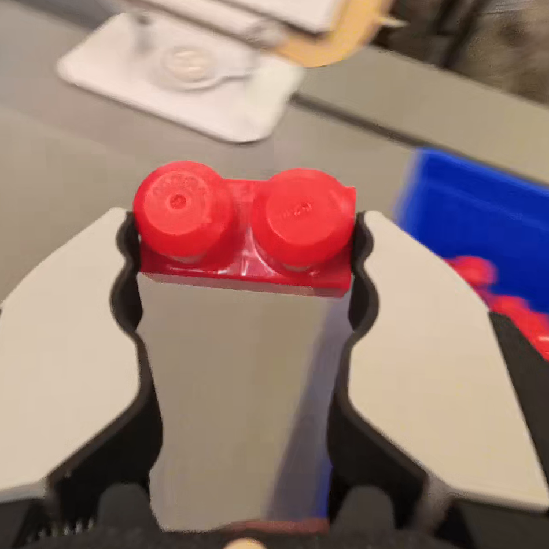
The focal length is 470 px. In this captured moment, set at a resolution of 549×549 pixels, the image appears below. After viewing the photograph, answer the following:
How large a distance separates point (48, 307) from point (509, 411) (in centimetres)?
8.2

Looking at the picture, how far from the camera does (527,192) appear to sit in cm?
34.6

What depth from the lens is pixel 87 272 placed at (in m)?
0.097

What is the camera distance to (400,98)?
0.557m

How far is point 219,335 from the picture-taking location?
34.0 cm

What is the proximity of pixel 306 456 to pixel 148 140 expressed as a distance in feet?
1.010

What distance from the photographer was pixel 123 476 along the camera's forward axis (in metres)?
0.072

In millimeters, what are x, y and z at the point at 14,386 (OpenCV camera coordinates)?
(-42, 18, 73)

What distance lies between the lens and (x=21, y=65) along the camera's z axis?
1.478ft

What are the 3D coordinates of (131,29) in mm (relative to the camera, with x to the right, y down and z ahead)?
(-170, -286, 517)

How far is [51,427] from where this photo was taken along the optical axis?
6.8cm

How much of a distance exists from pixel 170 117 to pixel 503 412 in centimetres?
43.9

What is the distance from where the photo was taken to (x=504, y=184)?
345 mm

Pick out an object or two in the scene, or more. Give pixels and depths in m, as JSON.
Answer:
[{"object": "red two-stud block", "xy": [242, 234], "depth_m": 0.134}]
